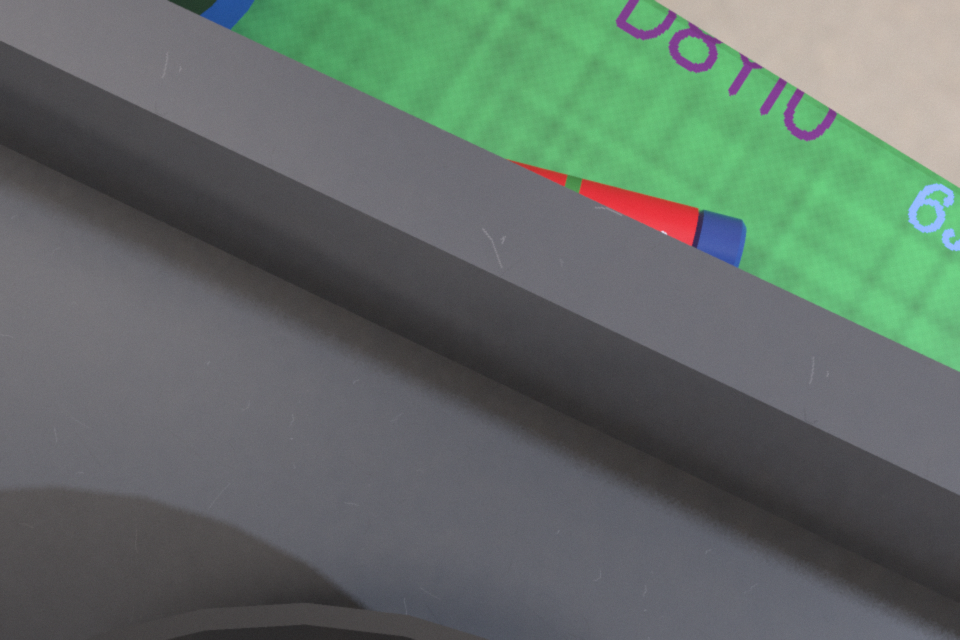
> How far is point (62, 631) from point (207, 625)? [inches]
2.5 inches
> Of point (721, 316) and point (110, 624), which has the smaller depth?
point (721, 316)
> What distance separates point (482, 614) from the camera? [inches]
9.6 inches
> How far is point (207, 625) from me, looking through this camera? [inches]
7.6 inches
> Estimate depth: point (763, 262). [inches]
10.1 inches
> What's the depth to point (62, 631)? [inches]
9.6 inches
